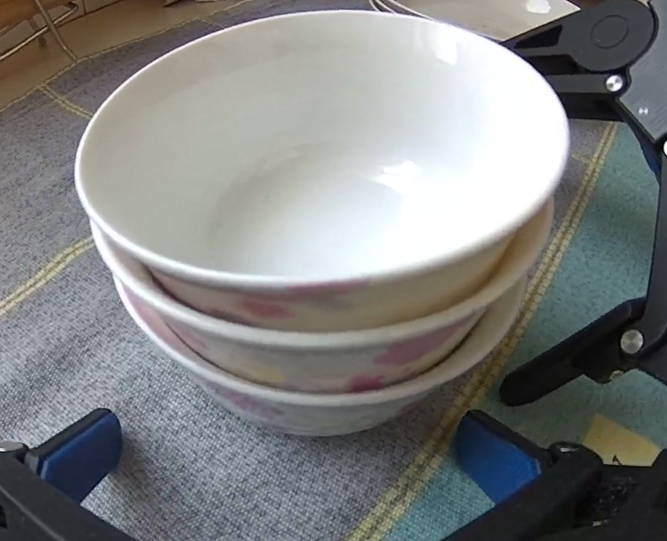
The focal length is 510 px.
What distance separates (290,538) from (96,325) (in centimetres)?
10.2

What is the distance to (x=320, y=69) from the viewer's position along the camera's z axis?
0.496 ft

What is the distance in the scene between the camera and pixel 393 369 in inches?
3.95

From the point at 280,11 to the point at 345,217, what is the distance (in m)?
0.325

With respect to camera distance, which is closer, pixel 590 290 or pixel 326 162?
pixel 326 162

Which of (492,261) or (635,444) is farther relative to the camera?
(635,444)

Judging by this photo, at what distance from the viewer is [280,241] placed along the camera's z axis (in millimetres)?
149

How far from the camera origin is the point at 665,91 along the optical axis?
0.470 ft

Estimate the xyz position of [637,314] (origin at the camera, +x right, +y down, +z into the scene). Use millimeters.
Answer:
(88, 12, 129)

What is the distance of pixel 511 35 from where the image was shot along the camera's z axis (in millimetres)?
351

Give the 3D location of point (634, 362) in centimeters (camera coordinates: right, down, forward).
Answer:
(8.7, 2.5, 12.8)

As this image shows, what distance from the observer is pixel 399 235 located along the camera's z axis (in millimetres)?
147

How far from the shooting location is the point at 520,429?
15.7 cm

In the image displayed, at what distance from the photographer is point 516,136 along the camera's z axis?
4.70 inches

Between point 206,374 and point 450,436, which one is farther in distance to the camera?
point 450,436

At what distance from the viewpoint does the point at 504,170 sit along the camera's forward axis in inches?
4.91

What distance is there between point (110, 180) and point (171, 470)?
87 mm

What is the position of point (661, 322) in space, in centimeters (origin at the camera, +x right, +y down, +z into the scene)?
(9.2, 1.3, 12.2)

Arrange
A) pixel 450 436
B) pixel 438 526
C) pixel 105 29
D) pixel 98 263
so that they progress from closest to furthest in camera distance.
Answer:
pixel 438 526, pixel 450 436, pixel 98 263, pixel 105 29

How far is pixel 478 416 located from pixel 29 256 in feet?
0.611

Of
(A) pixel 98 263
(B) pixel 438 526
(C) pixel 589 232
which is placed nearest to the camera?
(B) pixel 438 526

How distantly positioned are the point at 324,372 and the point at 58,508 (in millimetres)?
55

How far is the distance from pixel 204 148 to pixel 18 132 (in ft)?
0.639
